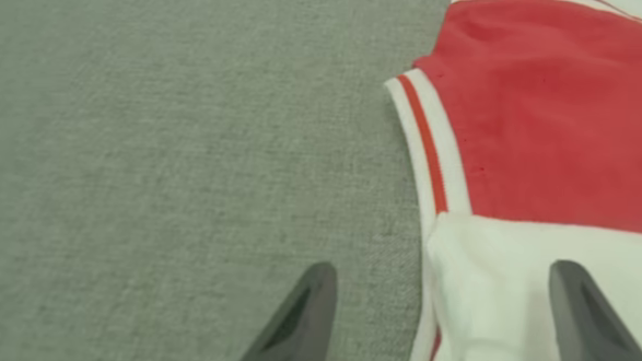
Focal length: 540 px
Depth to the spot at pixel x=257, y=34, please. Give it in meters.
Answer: 0.229 meters.
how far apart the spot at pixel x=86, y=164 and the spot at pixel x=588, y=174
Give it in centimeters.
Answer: 15.1 centimeters.
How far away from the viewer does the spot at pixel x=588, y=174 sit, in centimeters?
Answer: 14.9 centimeters.
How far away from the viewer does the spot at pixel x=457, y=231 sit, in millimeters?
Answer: 131 millimeters.
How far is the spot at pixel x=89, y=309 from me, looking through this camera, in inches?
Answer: 5.4 inches.
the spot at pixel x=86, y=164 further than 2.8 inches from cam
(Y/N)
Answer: Y.
